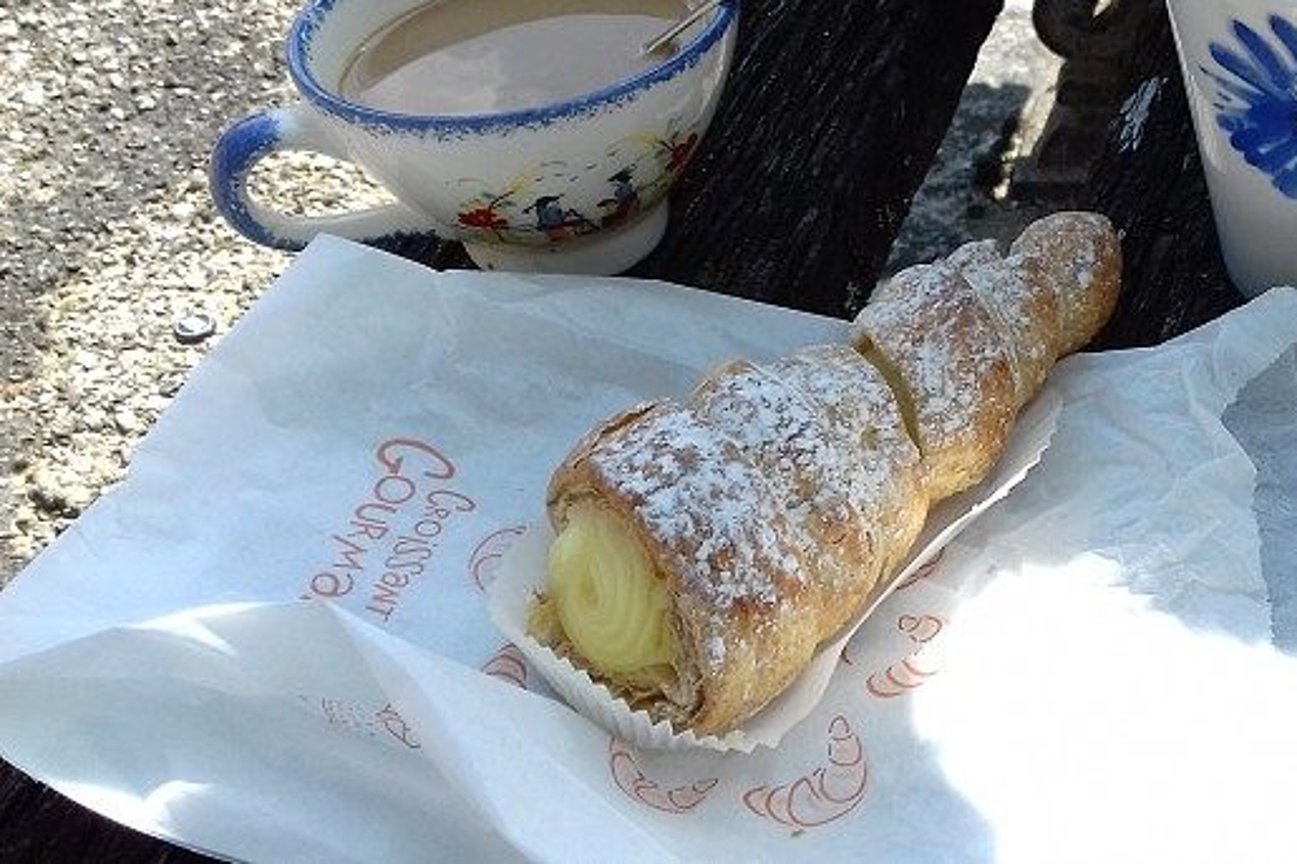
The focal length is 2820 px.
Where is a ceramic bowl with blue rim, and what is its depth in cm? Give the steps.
Location: (504, 152)
Edges: (212, 167), (731, 51)
Span in pixels = √((731 − 212)² + (167 − 51)²) = 532 px
Physical span ≈ 12.9 cm
Distance = focal length × physical span / span in pixels = 2820 × 12.9 / 532 = 68.4 cm
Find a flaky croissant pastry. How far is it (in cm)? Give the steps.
Location: (802, 474)
Edges: (570, 656), (1114, 233)
Span in pixels = √((1114 − 570)² + (656 − 233)²) = 689 px
Physical span ≈ 14.6 cm
Distance = focal length × physical span / span in pixels = 2820 × 14.6 / 689 = 59.8 cm
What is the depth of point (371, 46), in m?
0.69
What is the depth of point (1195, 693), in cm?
59.3
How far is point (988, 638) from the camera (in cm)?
60.6
